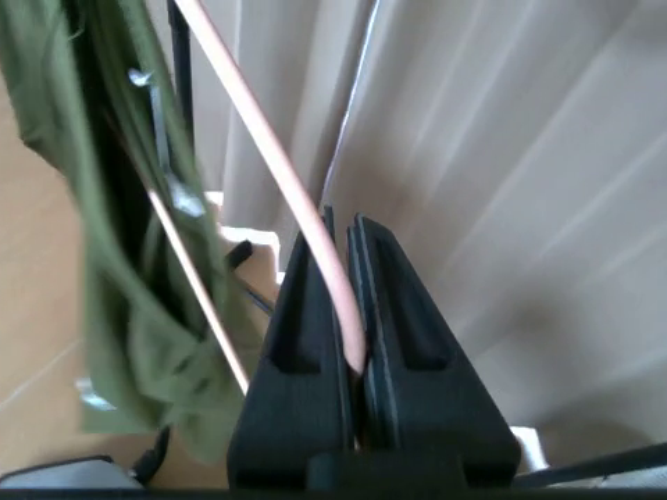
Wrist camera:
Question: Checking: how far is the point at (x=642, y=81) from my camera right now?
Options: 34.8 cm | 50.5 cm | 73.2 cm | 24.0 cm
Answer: 50.5 cm

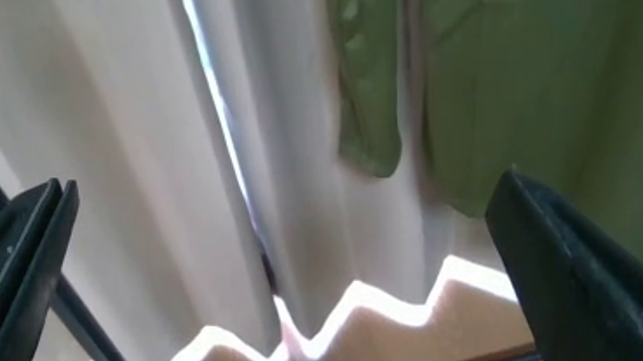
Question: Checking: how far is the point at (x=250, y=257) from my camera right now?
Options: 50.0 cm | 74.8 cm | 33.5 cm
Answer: 74.8 cm

